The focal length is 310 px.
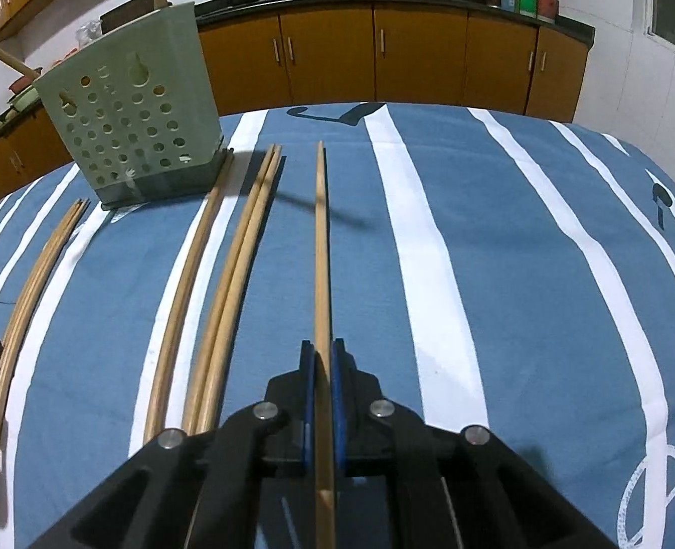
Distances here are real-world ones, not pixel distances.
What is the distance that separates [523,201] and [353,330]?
165 mm

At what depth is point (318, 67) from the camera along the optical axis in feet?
3.595

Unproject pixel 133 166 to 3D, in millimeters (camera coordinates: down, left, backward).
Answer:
(-85, 158, -190)

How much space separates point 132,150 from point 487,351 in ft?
0.857

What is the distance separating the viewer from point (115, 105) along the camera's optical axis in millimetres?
145

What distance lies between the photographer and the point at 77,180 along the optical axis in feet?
0.873

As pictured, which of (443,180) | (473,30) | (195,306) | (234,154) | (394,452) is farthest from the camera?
(473,30)

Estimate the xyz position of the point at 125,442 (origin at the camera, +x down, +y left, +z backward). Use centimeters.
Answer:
(7.9, 9.8, -10.3)

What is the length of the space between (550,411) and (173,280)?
0.209 m

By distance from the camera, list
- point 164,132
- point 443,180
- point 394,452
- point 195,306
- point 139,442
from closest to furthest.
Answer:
point 394,452 → point 139,442 → point 195,306 → point 164,132 → point 443,180

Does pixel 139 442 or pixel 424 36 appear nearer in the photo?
pixel 139 442

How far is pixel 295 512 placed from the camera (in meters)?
0.089

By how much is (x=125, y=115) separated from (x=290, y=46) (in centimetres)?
118.7

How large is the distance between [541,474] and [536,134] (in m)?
0.340

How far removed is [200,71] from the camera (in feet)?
0.543

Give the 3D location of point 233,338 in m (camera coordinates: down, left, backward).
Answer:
(0.030, 0.049, -0.138)

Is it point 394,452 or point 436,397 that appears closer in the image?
point 394,452

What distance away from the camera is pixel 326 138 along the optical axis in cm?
25.6

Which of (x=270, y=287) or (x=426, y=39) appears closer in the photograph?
(x=270, y=287)

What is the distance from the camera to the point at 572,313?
0.443 ft

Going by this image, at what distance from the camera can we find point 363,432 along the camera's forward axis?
0.072 m

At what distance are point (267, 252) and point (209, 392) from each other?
0.085m

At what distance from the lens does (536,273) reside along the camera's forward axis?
0.154 metres
